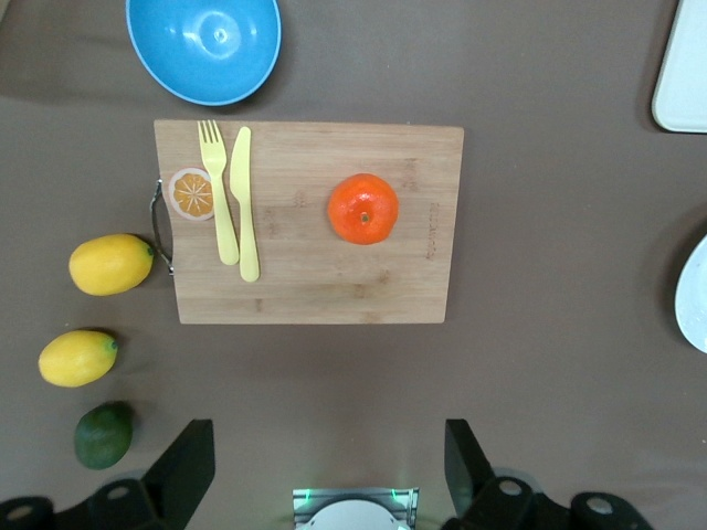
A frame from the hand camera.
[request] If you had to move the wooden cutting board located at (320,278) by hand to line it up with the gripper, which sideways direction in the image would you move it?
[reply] right
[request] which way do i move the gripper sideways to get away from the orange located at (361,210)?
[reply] left
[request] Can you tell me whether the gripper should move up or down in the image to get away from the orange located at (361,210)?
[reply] down
